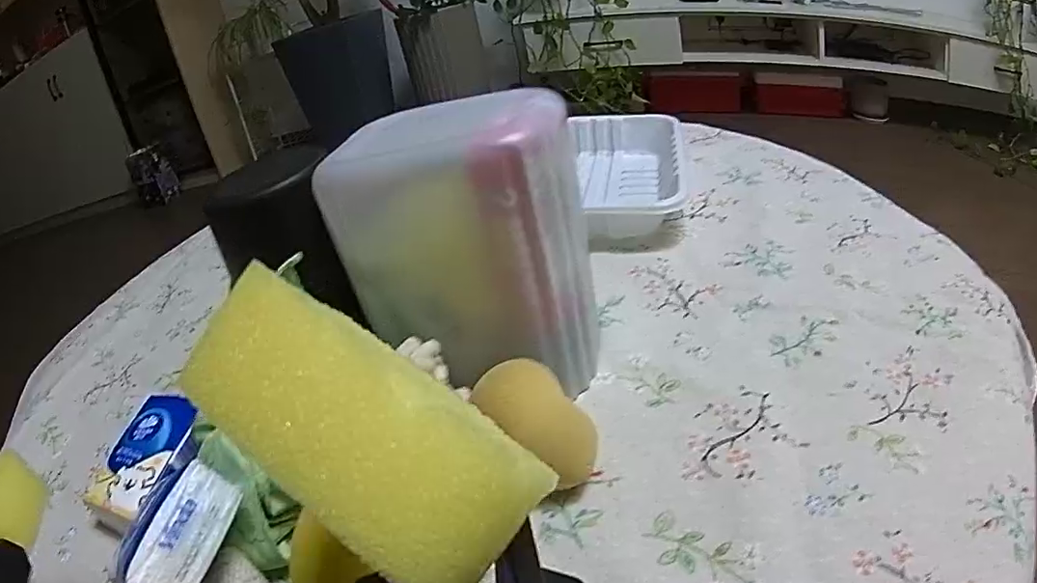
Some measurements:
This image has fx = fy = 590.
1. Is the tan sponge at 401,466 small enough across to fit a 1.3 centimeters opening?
no
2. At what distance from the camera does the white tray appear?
44.6 centimeters
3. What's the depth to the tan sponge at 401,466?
8.2 centimeters
